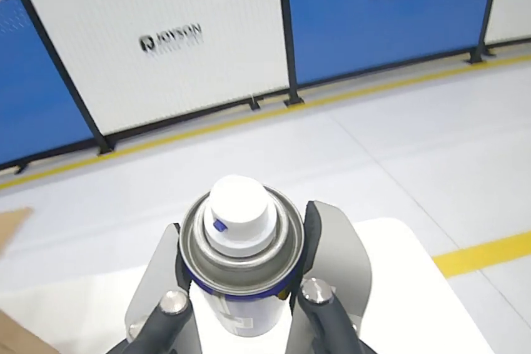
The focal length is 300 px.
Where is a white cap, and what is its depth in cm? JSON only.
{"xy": [240, 216], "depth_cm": 8.2}
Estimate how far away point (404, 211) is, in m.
1.247
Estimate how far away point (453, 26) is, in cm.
203.8
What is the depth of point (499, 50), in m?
2.202
